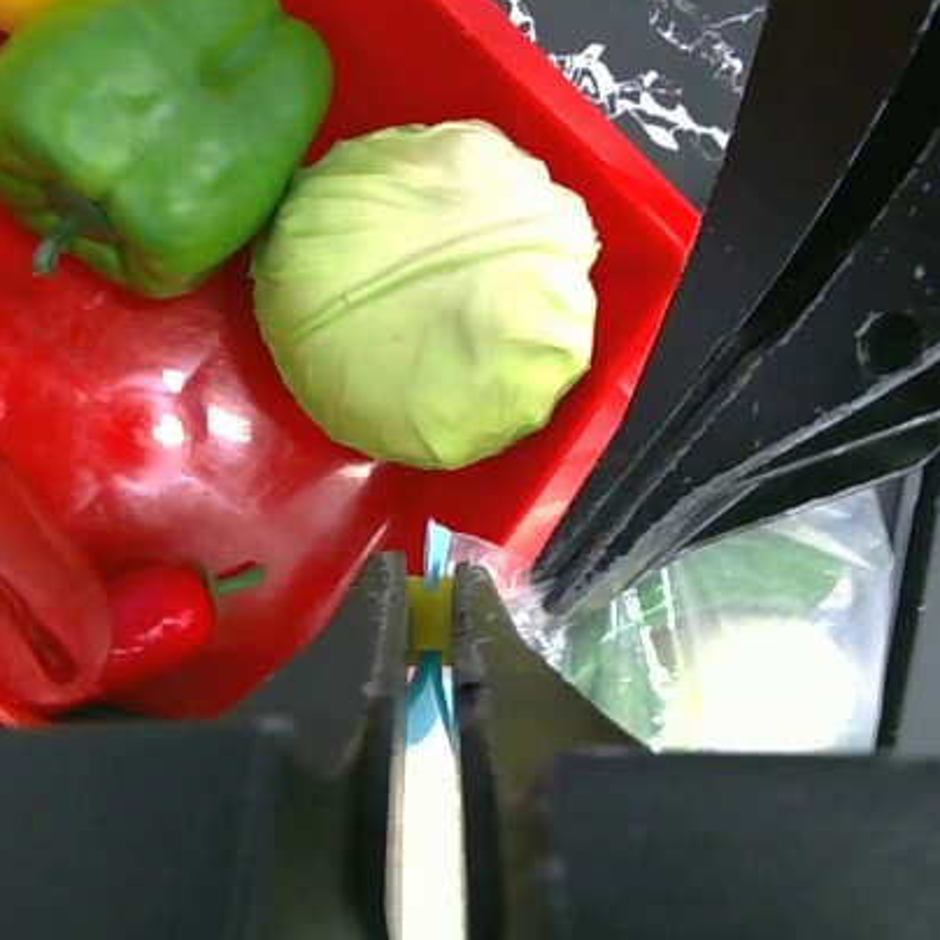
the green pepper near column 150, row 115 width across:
0.091 m.
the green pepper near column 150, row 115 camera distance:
0.217 m.
